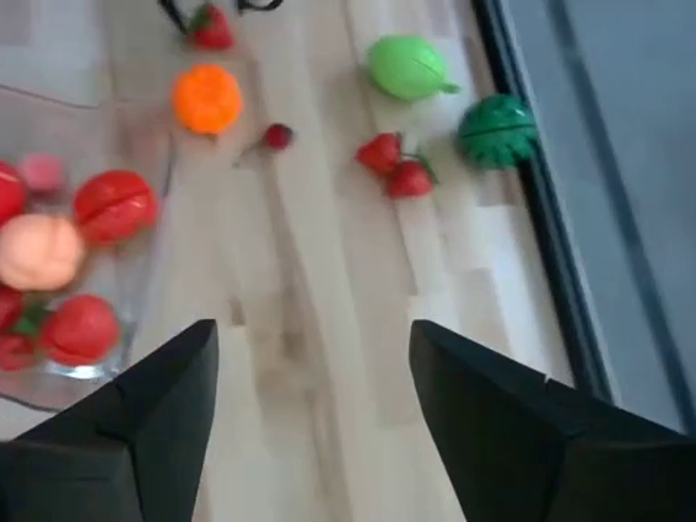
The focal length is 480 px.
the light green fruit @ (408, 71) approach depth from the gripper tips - 0.32 metres.
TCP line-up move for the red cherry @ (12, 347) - 0.18 metres left and 0.10 metres down.
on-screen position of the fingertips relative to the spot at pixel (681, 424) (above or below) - Above.
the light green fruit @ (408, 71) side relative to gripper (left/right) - Right.
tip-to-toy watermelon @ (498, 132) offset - 0.16 metres right, 0.02 metres up and 0.30 metres forward.
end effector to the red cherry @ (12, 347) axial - 0.16 metres.
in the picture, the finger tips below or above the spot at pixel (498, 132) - Below.
